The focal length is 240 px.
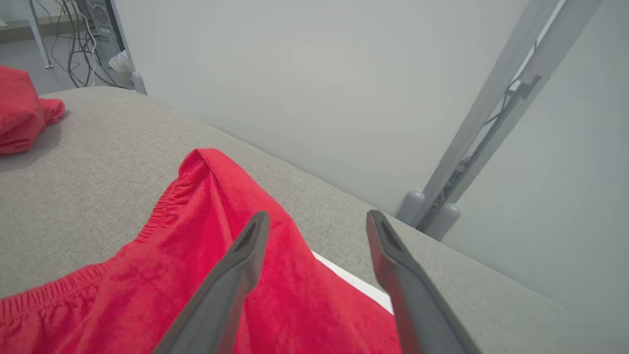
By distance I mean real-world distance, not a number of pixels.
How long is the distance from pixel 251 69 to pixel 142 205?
1.447ft

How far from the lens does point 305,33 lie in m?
0.446

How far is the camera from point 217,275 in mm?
71

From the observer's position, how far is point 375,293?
0.652 feet

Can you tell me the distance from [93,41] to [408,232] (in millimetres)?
1851

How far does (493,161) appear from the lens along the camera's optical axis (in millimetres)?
409

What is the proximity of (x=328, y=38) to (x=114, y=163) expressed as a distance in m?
0.385

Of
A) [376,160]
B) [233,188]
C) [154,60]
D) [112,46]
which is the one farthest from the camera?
[112,46]

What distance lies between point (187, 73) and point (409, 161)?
63.2cm

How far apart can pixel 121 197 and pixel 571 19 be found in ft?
1.796

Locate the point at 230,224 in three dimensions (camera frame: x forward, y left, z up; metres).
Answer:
(0.188, 0.065, -0.022)

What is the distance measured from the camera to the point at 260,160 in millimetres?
326

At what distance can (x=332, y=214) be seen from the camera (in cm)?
26.5

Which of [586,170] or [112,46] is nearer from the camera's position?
[586,170]

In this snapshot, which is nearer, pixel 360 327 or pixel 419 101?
pixel 360 327

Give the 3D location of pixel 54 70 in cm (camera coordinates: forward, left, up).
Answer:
(127.9, 144.5, 70.1)

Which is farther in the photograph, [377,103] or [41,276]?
[377,103]

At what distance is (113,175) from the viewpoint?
0.251 meters

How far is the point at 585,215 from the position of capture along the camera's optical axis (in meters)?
0.373

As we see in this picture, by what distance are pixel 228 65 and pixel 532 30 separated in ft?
1.868

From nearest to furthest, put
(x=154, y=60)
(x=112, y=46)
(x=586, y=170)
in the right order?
(x=586, y=170) → (x=154, y=60) → (x=112, y=46)

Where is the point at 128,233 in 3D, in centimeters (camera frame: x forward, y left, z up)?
(20.2, 15.6, -3.1)

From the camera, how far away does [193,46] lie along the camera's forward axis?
1.970 ft
